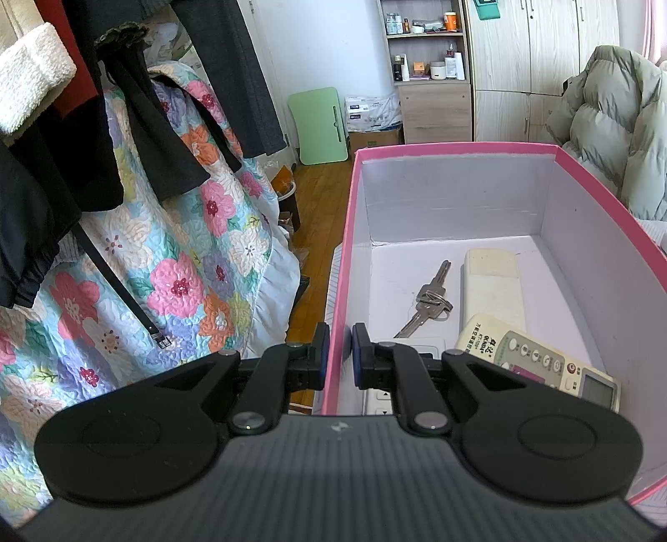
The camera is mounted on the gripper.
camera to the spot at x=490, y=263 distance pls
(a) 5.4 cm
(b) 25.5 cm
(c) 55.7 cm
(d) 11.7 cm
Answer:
(b) 25.5 cm
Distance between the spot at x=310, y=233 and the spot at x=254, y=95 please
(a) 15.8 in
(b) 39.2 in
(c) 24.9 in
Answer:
(b) 39.2 in
